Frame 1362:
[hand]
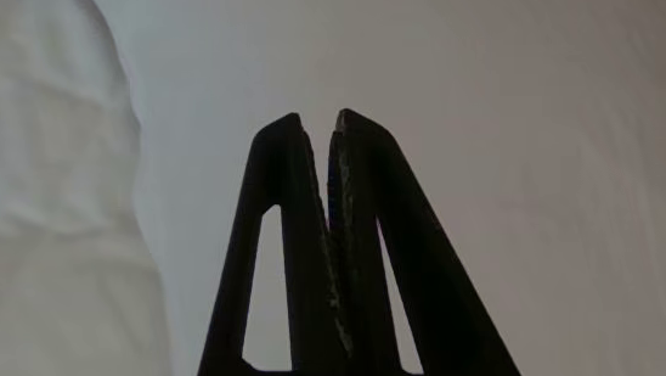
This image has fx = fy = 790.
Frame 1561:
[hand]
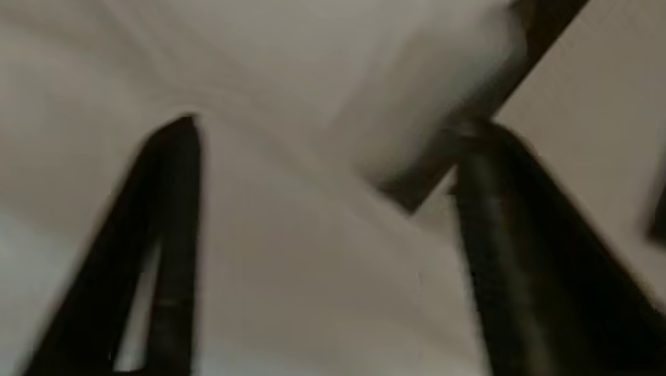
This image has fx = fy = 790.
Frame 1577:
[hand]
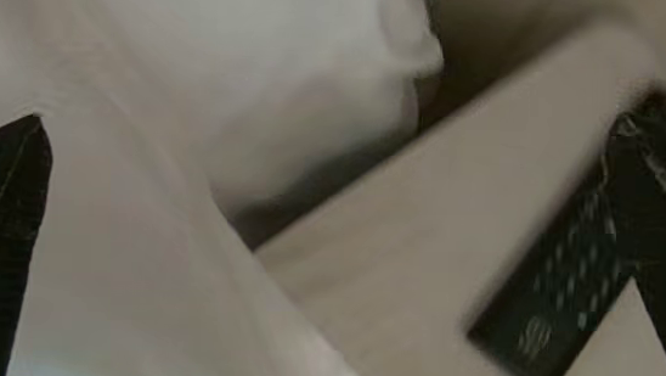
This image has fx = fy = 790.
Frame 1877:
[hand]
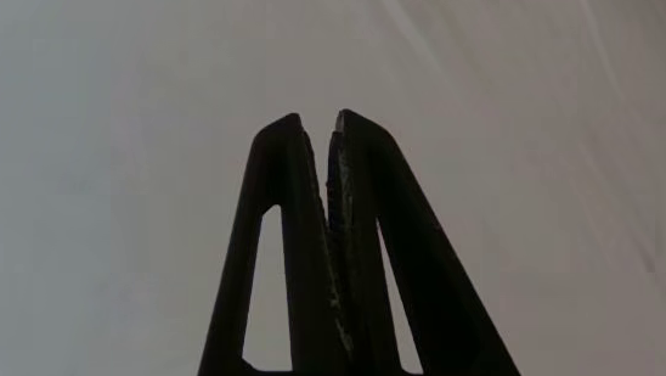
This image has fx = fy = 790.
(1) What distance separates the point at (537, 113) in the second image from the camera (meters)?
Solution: The depth is 0.434m.
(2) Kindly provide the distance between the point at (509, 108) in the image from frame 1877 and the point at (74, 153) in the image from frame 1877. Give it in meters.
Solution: I get 0.134m.
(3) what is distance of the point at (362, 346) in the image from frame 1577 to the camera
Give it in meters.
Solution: I'd say 0.418m.
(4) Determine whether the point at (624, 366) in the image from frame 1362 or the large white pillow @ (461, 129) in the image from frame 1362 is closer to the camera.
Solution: The point at (624, 366) in the image from frame 1362.
